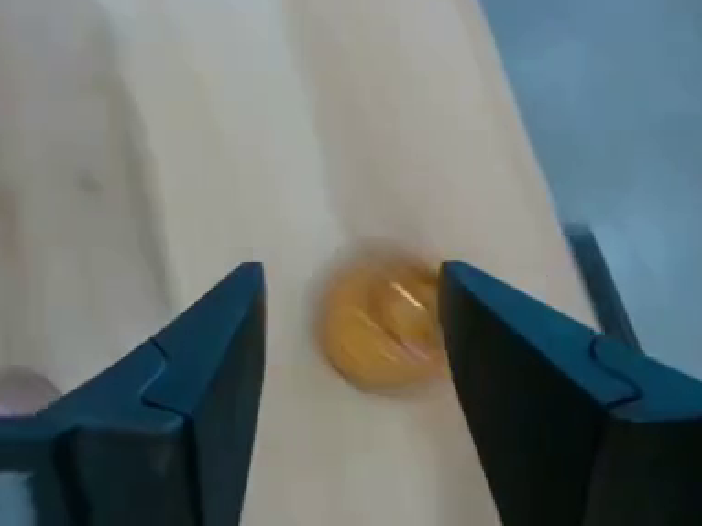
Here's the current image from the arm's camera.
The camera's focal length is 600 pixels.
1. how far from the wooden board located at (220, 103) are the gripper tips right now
0.227 metres
